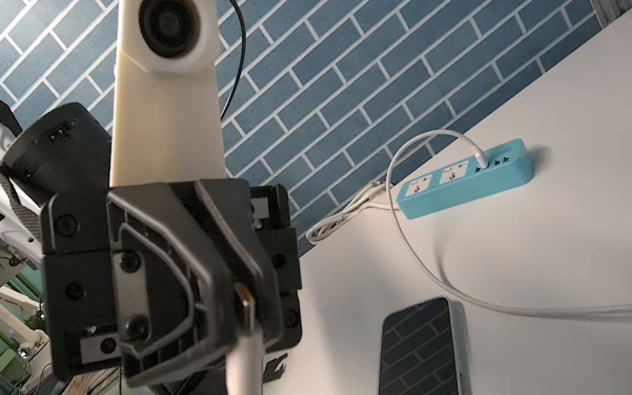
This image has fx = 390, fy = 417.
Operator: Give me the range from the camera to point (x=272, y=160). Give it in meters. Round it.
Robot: Looks like 0.71 meters.
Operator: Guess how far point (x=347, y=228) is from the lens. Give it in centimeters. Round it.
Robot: 67 centimeters.
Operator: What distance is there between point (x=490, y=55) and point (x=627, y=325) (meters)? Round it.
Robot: I get 0.53 meters.
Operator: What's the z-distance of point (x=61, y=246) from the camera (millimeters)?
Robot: Close to 126 millimeters.
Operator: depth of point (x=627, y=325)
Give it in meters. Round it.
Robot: I'd say 0.29 meters.
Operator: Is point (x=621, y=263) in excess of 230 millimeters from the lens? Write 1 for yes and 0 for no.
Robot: 1
